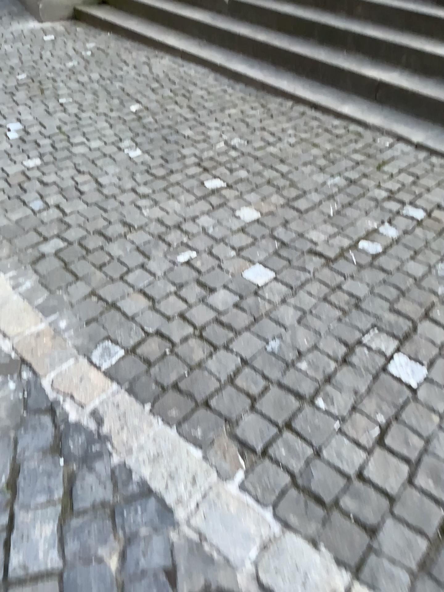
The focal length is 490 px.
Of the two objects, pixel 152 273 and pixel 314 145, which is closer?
pixel 152 273

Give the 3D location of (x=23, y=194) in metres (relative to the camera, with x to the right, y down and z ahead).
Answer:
(-1.03, -0.50, 2.56)

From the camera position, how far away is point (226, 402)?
1517mm

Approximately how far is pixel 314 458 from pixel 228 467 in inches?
9.5

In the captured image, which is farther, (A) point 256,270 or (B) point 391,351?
(A) point 256,270

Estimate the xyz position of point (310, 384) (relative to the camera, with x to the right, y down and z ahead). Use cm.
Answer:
(28, 30, 157)

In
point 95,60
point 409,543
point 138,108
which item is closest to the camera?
point 409,543

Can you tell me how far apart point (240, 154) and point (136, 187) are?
68 centimetres

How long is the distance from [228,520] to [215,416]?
31cm

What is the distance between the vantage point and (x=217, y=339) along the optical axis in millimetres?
1725

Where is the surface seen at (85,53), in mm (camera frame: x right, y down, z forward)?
(-1255, -2190, 4551)

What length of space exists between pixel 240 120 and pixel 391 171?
3.60ft

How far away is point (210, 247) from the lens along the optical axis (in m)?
2.15

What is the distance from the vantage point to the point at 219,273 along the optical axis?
79.2 inches

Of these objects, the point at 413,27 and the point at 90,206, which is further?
the point at 413,27

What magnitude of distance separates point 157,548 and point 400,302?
48.2 inches

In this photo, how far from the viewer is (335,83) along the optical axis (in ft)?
11.7

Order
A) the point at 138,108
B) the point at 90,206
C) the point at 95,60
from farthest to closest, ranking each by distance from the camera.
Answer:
the point at 95,60, the point at 138,108, the point at 90,206

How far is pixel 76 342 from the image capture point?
68.5 inches

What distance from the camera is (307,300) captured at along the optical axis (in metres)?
1.88

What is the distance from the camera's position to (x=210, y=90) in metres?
3.77

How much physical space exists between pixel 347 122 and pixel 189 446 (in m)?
2.54

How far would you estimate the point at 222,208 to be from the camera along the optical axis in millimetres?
2414
